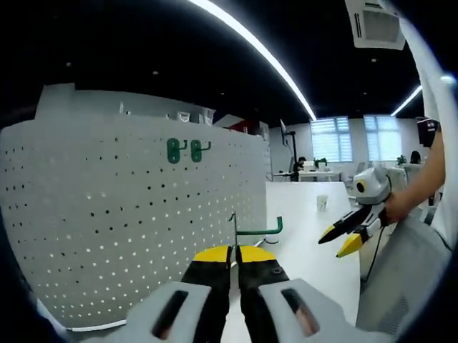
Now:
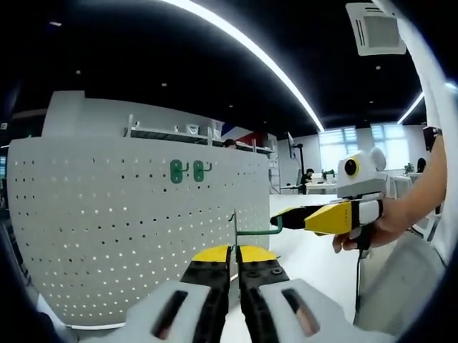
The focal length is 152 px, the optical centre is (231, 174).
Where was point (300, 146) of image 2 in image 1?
[292, 133]
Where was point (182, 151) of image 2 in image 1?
[179, 130]
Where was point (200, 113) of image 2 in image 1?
[191, 102]
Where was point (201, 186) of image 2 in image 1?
[199, 166]
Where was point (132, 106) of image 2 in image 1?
[122, 95]
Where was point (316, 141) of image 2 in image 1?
[308, 129]
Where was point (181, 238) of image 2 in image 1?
[179, 223]
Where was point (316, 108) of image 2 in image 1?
[309, 98]
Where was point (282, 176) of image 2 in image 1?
[273, 164]
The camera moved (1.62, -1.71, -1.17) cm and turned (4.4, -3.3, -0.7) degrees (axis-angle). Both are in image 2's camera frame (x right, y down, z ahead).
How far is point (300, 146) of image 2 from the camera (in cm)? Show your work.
Same point in image 1: (292, 133)
Lens distortion: too large to triangulate
Depth by eye ≈ 209.6 cm
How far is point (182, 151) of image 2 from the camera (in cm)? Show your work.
Same point in image 1: (179, 130)
Lens distortion: small
With the camera's turn undone = (179, 130) rotated by (-4.4, 3.3, 0.7) degrees = (190, 142)
Disparity in y = 142 - 151 = -9 px, too small to triangulate
Depth by eye ≈ 28.2 cm
